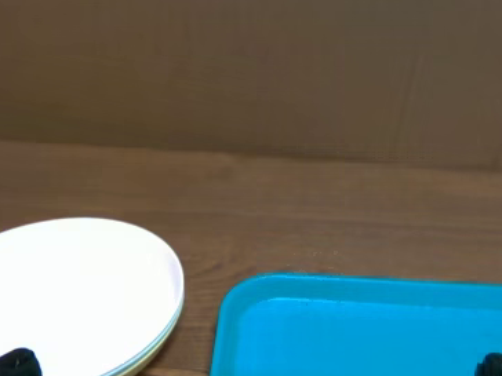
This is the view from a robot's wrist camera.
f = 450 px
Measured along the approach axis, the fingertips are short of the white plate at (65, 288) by 9 inches.
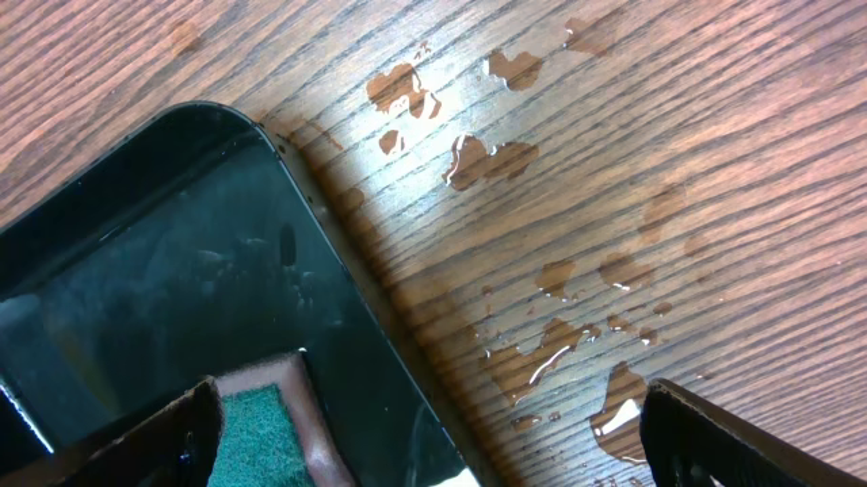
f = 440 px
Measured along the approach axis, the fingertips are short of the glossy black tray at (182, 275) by 3 inches.
